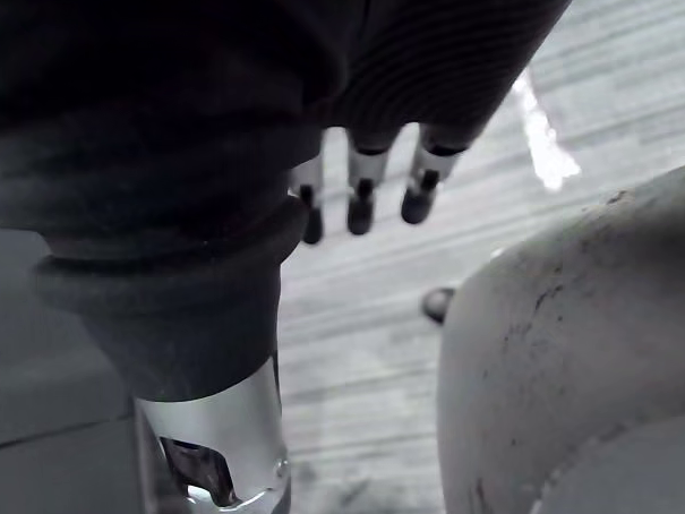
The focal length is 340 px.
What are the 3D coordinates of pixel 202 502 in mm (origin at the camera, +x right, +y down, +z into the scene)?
(-40, 69, 93)

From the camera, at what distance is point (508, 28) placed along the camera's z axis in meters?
0.07

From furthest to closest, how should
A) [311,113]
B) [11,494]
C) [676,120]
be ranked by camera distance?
[676,120]
[11,494]
[311,113]

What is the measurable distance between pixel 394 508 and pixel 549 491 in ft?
1.64

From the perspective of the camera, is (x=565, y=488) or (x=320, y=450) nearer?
(x=565, y=488)

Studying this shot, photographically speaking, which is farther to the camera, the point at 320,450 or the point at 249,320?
the point at 320,450

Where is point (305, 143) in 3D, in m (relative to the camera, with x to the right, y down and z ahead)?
(-0.007, -0.022, 0.067)

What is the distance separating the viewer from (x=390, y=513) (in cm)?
49.0

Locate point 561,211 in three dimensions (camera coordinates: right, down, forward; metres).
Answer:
(0.304, -0.063, 0.486)

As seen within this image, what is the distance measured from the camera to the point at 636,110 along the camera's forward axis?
480 mm

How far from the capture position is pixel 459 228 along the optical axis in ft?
1.70

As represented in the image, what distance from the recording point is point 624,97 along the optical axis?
0.49 metres

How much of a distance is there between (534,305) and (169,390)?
0.11 metres

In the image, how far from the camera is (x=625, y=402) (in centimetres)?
8.6

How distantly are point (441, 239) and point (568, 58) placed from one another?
0.32 meters

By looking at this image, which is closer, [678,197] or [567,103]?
[678,197]

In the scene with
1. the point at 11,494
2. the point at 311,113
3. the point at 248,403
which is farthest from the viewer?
the point at 11,494

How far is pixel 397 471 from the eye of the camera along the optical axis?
49.5cm

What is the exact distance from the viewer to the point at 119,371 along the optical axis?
77mm

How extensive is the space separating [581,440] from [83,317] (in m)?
0.12

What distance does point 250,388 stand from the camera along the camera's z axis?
0.09 metres
